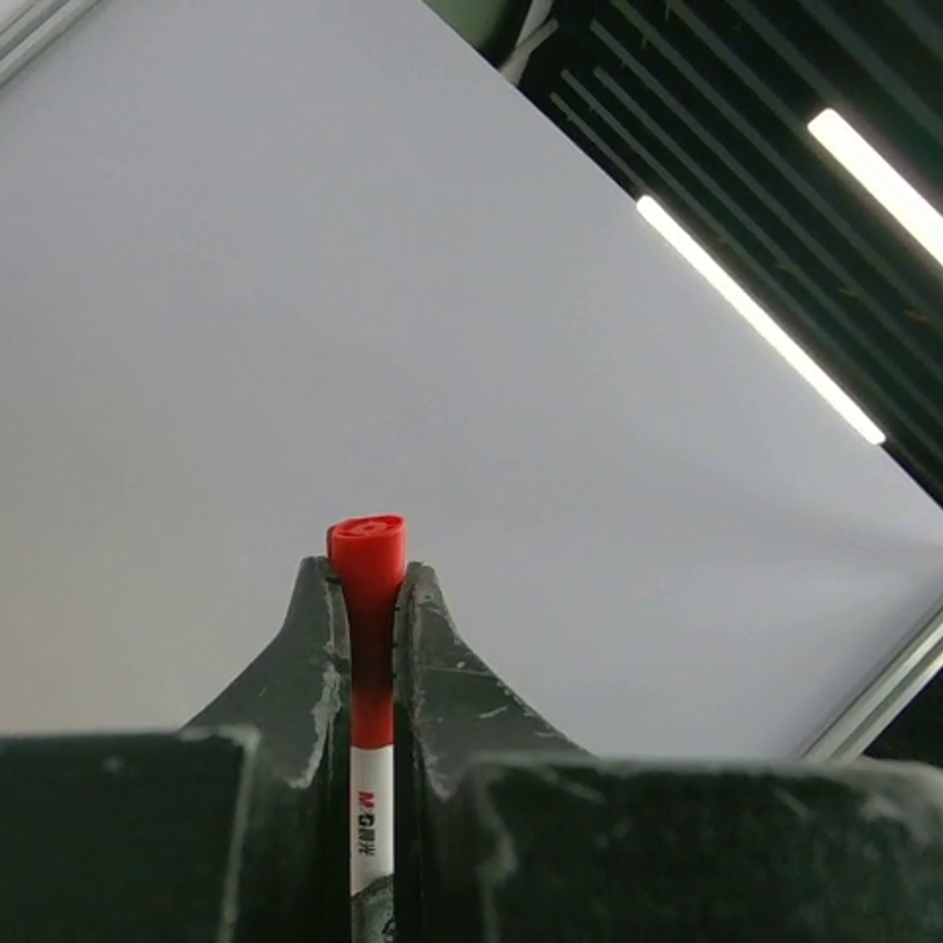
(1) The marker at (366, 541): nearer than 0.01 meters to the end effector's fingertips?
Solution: No
